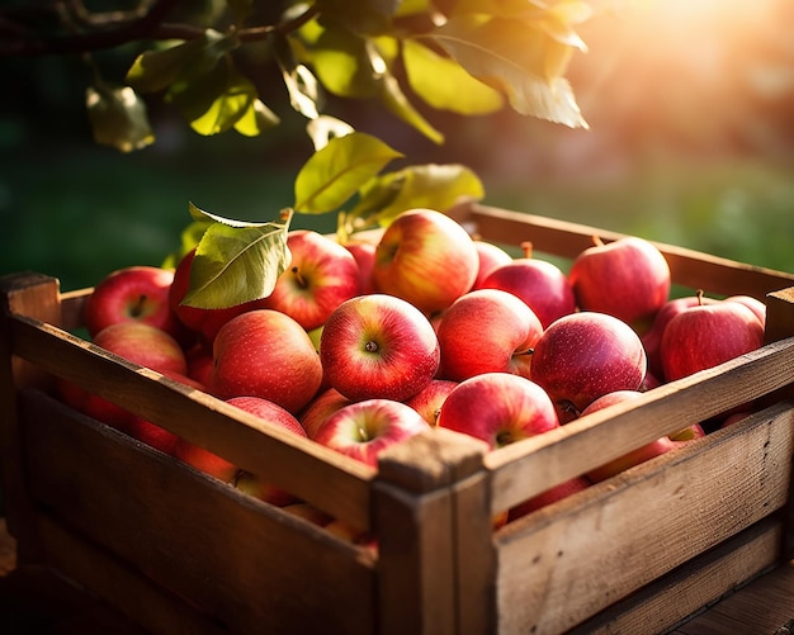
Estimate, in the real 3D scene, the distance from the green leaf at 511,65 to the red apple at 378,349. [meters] 0.239 meters
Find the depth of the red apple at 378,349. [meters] 0.945 meters
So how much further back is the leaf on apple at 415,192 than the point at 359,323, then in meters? 0.273 meters
